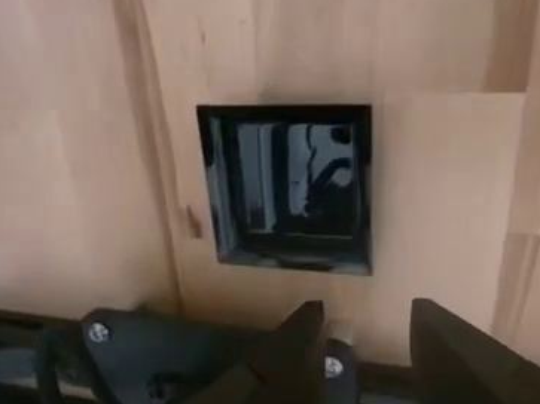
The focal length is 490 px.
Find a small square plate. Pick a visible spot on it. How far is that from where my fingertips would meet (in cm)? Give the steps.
Where the fingertips would meet: at (371, 320), depth ≈ 10.9 cm
Small square plate: at (286, 187), depth ≈ 17.2 cm
Ahead = object depth - fingertip depth = 17.2 - 10.9 = 6.3 cm
Right of the fingertips ≈ -2.4 cm
Down from the fingertips ≈ -3.6 cm
Straight-line distance = √(ahead² + right² + down²) = √(6.3² + (-2.4)² + (-3.6)²) = 7.6 cm
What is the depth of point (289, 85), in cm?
17.1
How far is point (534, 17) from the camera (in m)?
0.147
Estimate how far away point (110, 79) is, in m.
0.184
